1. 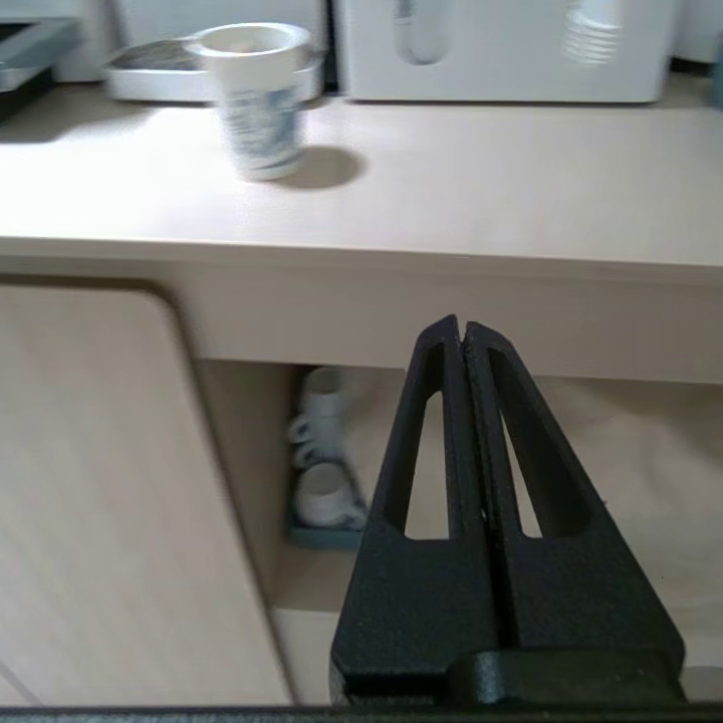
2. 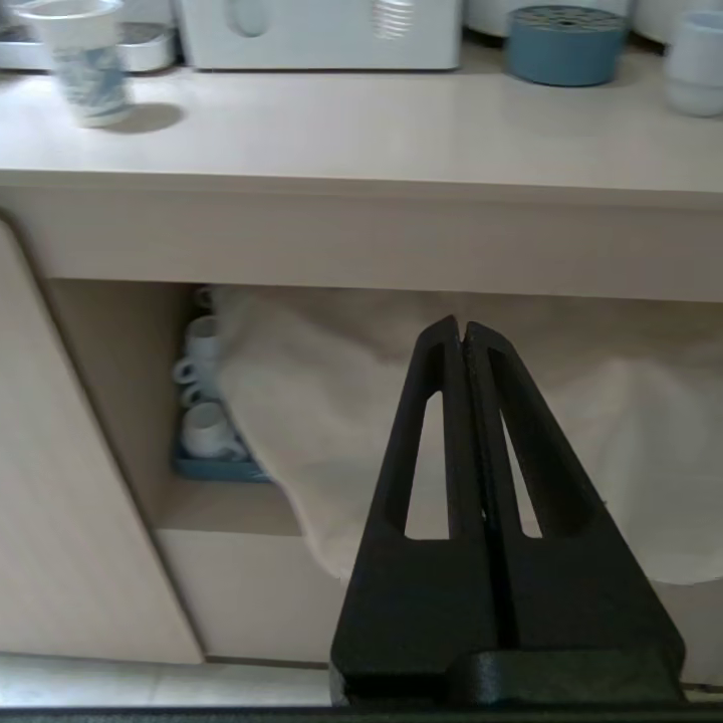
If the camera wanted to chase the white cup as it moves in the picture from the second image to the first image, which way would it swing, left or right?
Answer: Right
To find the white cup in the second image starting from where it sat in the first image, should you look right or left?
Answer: Left
